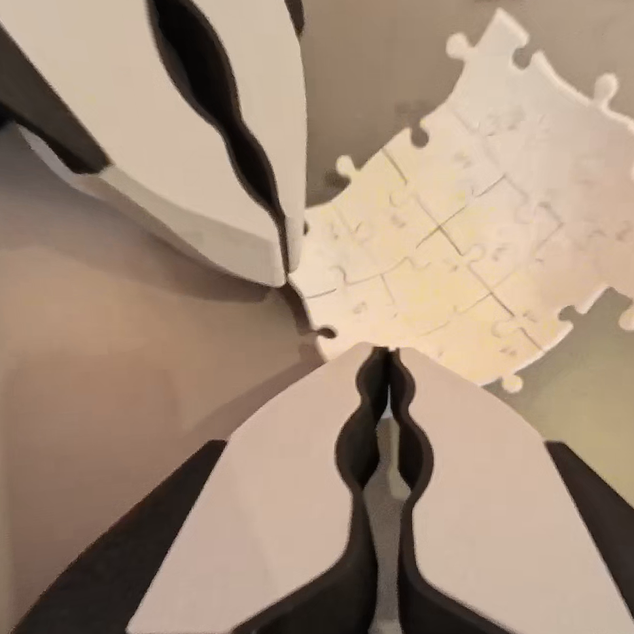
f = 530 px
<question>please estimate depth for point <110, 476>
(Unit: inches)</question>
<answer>6.6 in</answer>
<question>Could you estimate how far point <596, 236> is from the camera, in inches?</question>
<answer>5.3 in</answer>
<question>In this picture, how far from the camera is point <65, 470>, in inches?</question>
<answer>6.7 in</answer>
